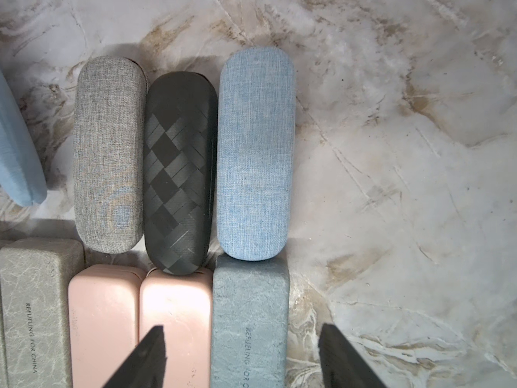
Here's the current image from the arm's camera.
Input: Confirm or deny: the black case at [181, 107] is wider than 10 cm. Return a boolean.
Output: False
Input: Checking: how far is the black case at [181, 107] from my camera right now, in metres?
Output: 0.203 m
